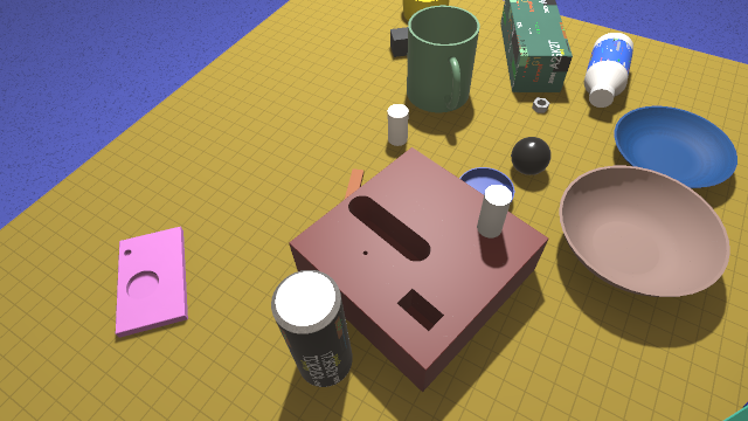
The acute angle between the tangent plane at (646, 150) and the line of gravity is 90°.
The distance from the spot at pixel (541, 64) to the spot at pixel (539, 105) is 5cm.
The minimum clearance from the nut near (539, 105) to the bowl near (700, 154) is 9cm.
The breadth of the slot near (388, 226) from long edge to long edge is 3cm.
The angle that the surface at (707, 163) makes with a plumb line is 62°.
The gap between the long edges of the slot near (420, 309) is 2cm.
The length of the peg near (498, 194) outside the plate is 5cm.
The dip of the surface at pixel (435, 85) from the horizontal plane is 90°.
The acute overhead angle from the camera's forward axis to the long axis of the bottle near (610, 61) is 26°.
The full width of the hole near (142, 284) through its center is 3cm.
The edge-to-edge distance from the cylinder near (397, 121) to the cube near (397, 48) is 17cm.
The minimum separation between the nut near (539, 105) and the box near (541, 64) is 2cm.
